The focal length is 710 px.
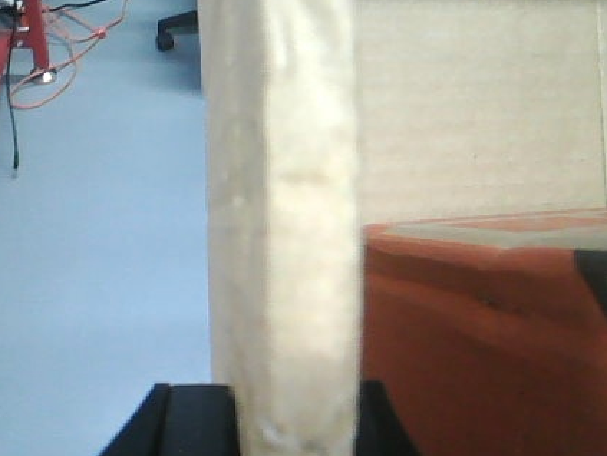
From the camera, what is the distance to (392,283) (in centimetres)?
22.8

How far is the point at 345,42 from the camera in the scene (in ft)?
0.307

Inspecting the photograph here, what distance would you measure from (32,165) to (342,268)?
4.895 ft

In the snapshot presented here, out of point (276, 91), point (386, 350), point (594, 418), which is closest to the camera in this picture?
point (276, 91)

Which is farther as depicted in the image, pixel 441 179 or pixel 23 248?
pixel 23 248

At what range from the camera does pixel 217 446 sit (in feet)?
0.302

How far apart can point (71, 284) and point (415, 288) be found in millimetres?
1180

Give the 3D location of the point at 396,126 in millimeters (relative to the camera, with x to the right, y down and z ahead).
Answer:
(36, -40, 279)

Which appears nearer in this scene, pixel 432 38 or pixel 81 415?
pixel 432 38

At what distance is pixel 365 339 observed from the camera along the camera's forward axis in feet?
0.837

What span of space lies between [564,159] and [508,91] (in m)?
0.044

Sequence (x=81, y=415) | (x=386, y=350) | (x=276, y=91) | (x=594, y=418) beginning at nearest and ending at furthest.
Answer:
(x=276, y=91) → (x=594, y=418) → (x=386, y=350) → (x=81, y=415)

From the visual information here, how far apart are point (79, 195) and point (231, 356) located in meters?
1.403

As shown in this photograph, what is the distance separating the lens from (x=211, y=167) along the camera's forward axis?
13.5 cm

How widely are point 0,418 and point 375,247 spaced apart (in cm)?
104.6

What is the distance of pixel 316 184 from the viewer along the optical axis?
0.303ft

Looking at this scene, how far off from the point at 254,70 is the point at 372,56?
0.657 ft

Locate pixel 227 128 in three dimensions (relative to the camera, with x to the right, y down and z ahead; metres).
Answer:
(-0.013, -0.016, 0.115)

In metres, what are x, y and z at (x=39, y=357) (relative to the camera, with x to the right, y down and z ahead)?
(-0.451, 0.222, 1.182)

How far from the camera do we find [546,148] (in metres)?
0.280

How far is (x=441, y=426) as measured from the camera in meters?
0.202

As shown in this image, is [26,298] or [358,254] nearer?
[358,254]

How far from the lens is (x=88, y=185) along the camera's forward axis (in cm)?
145.5
